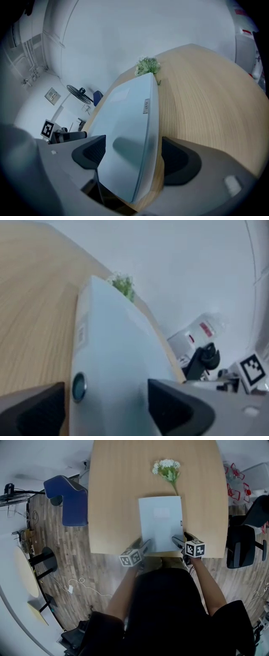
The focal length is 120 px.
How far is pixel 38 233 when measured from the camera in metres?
0.28

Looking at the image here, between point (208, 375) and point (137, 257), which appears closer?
point (137, 257)

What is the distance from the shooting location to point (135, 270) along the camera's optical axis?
82.4 cm

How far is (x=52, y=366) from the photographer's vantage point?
0.11 m

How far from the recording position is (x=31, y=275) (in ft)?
0.51

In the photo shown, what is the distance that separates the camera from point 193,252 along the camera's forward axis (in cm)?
84.4

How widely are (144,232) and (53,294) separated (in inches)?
30.48

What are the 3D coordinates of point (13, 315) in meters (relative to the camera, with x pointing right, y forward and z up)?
(-0.146, 0.098, 0.015)

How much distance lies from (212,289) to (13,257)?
4.796 ft

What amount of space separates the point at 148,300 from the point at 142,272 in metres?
0.26

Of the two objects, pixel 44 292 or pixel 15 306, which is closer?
pixel 15 306

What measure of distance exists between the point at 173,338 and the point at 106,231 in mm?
1320

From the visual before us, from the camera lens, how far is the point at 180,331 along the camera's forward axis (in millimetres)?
1466

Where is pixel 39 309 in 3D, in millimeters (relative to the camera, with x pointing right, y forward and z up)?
(-140, 137, 28)

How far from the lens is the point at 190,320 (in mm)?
1366

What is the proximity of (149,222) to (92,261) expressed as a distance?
466 millimetres

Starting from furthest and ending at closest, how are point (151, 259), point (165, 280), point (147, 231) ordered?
1. point (165, 280)
2. point (151, 259)
3. point (147, 231)

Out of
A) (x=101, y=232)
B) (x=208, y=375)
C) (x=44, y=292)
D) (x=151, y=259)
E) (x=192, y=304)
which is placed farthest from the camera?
(x=208, y=375)

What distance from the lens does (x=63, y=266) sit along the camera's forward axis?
27.9cm

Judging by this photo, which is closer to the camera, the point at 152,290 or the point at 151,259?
the point at 151,259

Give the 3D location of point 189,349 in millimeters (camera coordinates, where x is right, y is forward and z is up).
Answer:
(634, 1373, -247)

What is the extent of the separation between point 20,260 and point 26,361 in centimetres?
21.8

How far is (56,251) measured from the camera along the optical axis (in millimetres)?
299
